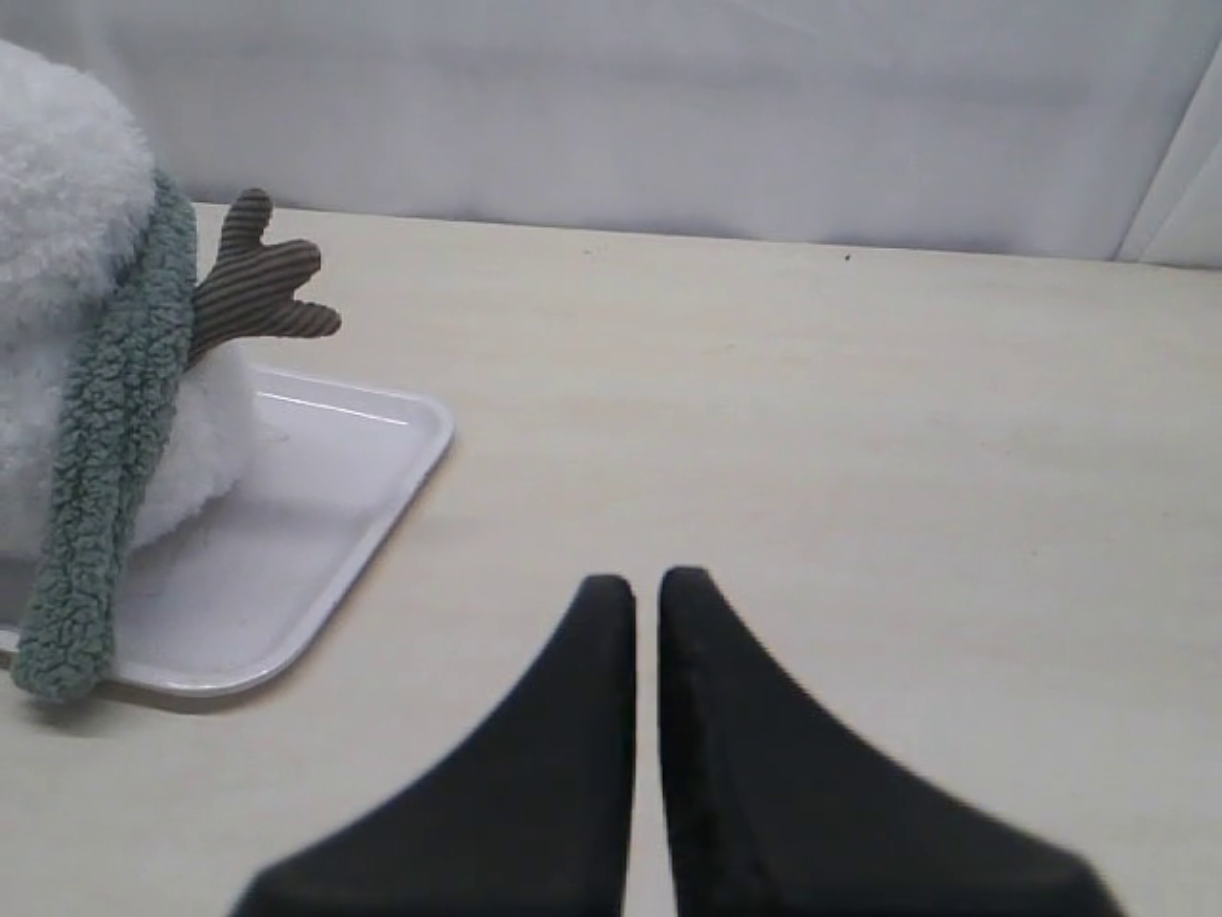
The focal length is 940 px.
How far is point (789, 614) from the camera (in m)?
0.38
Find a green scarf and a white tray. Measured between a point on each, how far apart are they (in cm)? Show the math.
Green scarf: at (128, 358), depth ≈ 31.9 cm
White tray: at (226, 600), depth ≈ 36.9 cm
Offset across the image ≈ 9.2 cm
Depth offset = 36.9 - 31.9 = 5.0 cm
Straight-line distance = sqrt(offset across the image^2 + depth offset^2) = sqrt(9.2^2 + 5.0^2) = 10.5 cm
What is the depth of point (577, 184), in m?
0.69
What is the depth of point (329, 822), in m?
0.30
